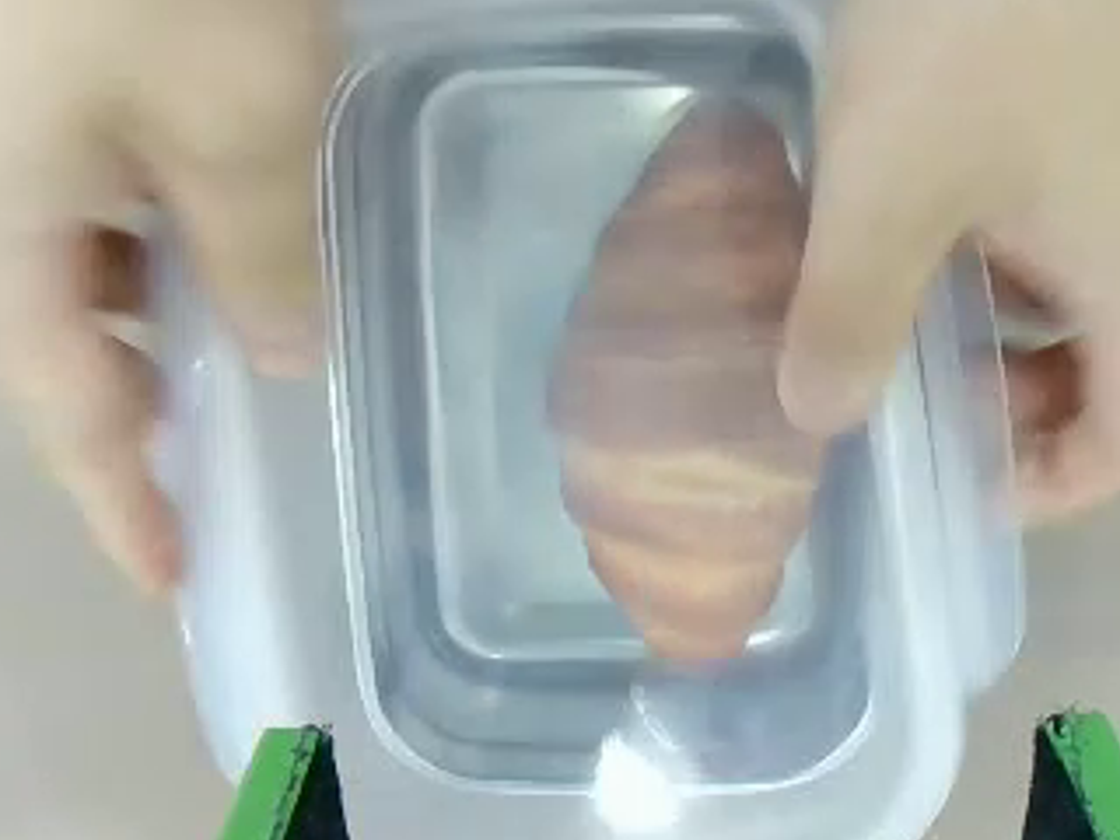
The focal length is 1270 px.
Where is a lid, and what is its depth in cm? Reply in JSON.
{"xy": [586, 638], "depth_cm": 31.5}
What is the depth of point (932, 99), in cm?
18.6
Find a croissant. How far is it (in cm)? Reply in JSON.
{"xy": [687, 463], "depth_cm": 25.8}
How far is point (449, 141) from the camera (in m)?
0.287
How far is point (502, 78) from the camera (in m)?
0.284
